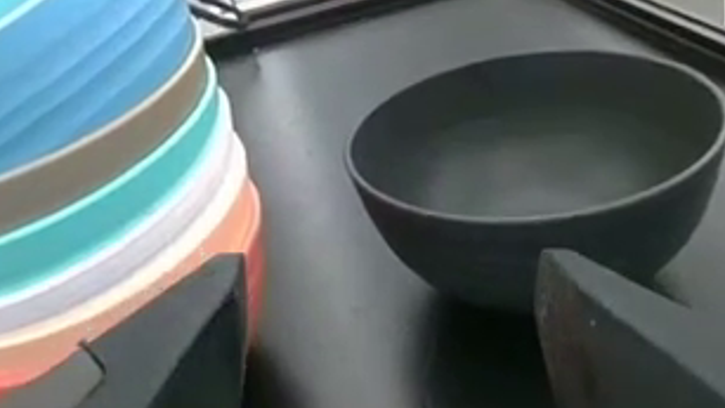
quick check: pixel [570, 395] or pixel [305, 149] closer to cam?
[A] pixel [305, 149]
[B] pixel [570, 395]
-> B
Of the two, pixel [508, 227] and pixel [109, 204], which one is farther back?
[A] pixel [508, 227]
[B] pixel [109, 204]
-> A
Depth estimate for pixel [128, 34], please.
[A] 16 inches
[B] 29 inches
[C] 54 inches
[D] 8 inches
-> D
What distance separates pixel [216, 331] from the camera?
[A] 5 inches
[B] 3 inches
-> B
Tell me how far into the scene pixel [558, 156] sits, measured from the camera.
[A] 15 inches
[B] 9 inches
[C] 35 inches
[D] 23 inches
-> A
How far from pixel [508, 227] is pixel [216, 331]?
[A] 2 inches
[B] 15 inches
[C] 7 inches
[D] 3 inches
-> C
